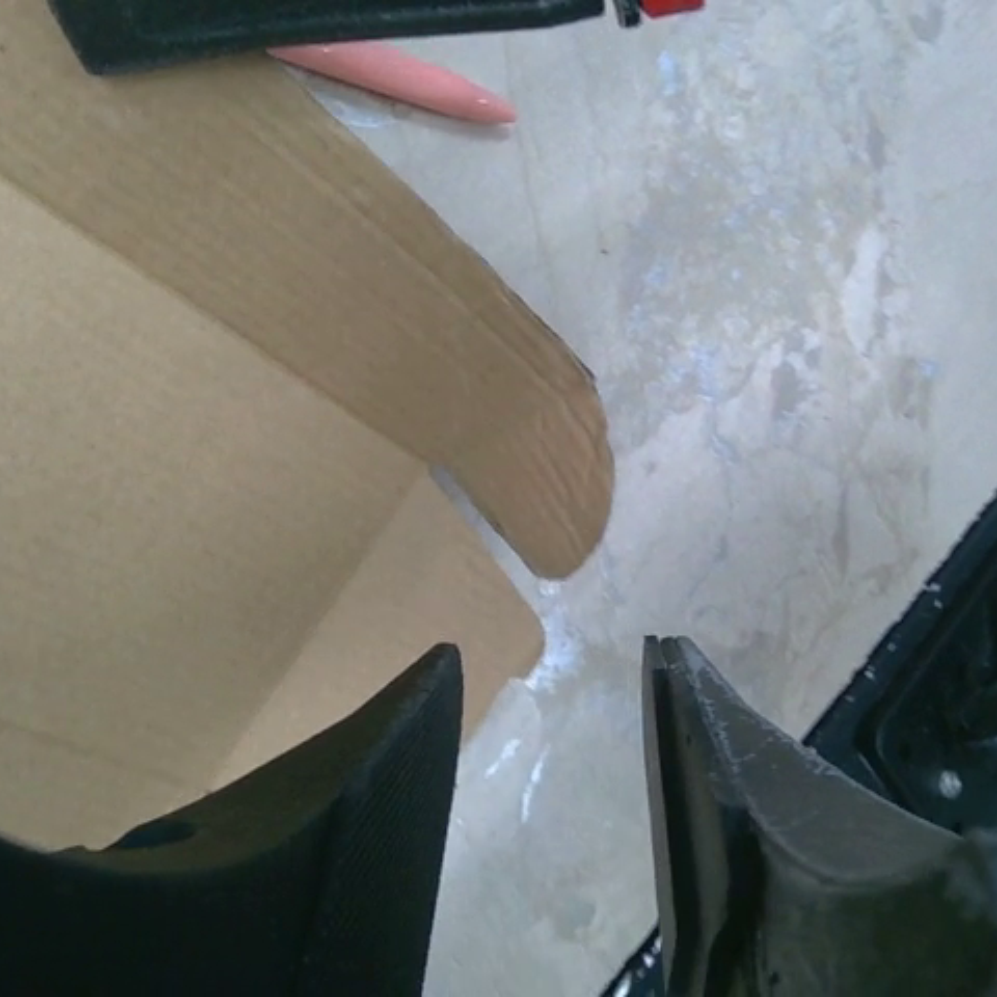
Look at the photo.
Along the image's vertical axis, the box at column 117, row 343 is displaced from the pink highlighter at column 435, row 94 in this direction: down.
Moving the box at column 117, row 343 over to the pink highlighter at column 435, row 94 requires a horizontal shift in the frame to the right.
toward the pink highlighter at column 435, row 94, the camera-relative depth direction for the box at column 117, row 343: farther
